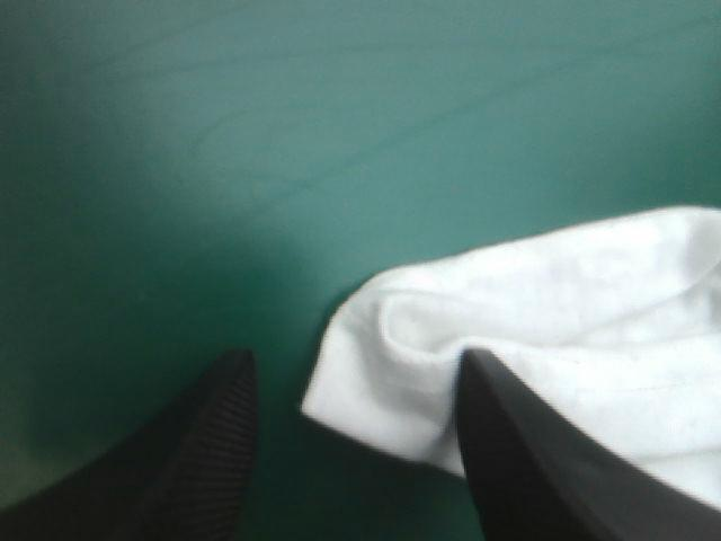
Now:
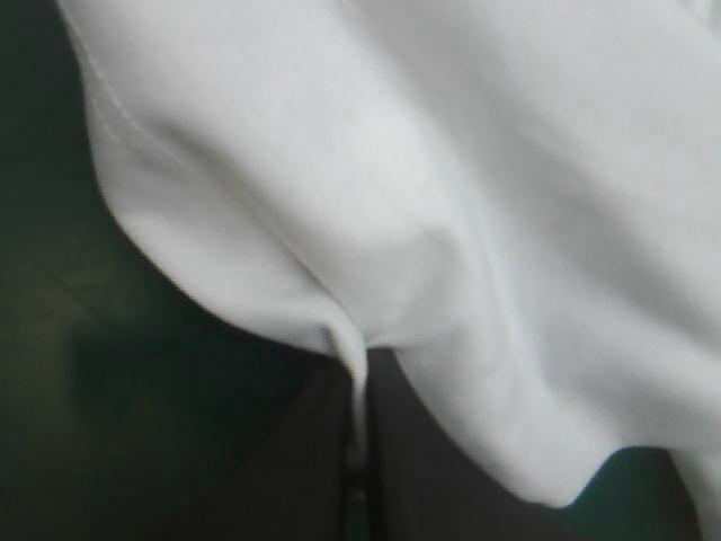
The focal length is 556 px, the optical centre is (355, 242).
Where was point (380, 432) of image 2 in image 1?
on the gripper
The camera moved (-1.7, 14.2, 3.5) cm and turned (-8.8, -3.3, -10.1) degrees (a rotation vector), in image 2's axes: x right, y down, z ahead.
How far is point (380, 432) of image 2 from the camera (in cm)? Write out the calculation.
Match in image 1: it moves with the camera, so can't triangulate
Estimated depth: about 8.4 cm
